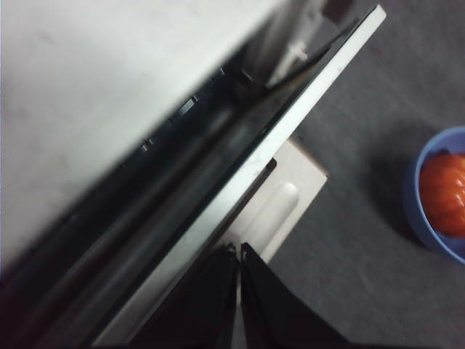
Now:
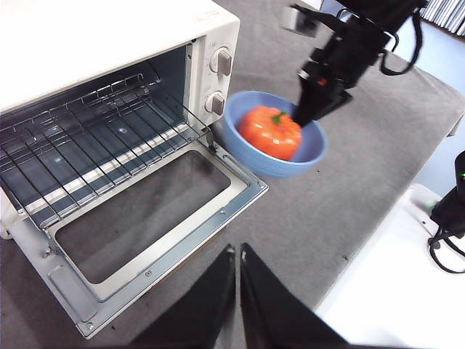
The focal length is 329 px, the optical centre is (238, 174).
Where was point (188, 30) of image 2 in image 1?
out of view
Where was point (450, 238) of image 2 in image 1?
out of view
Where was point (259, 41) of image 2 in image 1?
out of view
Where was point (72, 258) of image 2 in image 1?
out of view
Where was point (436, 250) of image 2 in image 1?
out of view
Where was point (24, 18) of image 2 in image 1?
out of view
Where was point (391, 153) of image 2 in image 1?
out of view
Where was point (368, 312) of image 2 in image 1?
out of view
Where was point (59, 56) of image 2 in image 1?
out of view
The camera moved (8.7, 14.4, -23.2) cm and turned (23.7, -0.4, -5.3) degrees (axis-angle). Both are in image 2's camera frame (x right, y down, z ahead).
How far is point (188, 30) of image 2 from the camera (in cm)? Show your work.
In image 1: out of view, so can't triangulate
Depth by eye ≈ 39.8 cm
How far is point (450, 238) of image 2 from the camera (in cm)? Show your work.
In image 1: out of view, so can't triangulate
Depth by eye ≈ 53.0 cm
